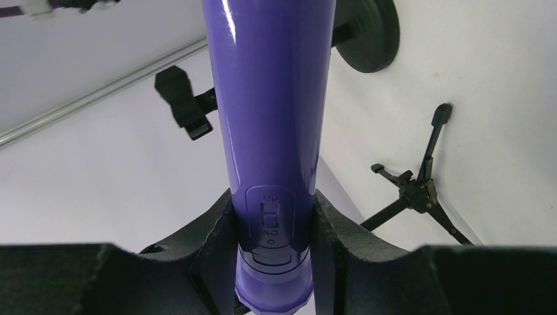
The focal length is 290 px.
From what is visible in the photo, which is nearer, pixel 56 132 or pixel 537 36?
pixel 537 36

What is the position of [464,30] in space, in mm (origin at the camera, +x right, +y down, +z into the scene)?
(141, -100, 218)

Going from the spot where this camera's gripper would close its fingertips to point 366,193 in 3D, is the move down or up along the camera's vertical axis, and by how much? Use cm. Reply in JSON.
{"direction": "down", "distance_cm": 5.6}

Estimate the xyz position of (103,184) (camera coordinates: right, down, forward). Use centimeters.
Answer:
(-45.6, 6.1, 72.0)

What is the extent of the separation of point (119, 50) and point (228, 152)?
831 millimetres

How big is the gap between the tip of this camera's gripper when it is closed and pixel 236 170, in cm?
5.7

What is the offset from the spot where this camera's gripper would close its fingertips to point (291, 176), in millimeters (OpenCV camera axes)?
(5, -13, -56)

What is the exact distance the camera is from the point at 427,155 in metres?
0.31

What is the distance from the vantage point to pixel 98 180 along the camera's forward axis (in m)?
0.72

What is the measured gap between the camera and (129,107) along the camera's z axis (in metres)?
0.78

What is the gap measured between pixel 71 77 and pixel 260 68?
0.87 meters

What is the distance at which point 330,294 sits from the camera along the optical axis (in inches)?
3.26

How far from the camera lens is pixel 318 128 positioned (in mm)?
92

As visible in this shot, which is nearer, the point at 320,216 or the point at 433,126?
the point at 320,216

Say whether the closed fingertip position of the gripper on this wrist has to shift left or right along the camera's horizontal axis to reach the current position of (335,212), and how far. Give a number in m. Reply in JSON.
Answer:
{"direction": "right", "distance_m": 0.022}

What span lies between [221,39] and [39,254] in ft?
0.19

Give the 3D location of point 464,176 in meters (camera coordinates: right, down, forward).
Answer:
(0.197, 0.018, 0.306)

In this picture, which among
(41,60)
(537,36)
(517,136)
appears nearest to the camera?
(537,36)

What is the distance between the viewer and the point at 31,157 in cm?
72.1

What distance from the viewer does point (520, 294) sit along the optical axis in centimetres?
3.1

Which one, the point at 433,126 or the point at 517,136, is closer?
the point at 517,136

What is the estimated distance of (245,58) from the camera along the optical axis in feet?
0.24

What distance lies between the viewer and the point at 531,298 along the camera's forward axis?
0.03m

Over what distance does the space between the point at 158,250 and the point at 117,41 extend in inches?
33.09

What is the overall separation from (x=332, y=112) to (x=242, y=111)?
514 millimetres

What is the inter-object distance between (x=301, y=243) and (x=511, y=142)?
0.22m

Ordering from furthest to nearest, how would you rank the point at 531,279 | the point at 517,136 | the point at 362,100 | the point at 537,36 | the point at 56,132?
the point at 56,132, the point at 362,100, the point at 517,136, the point at 537,36, the point at 531,279
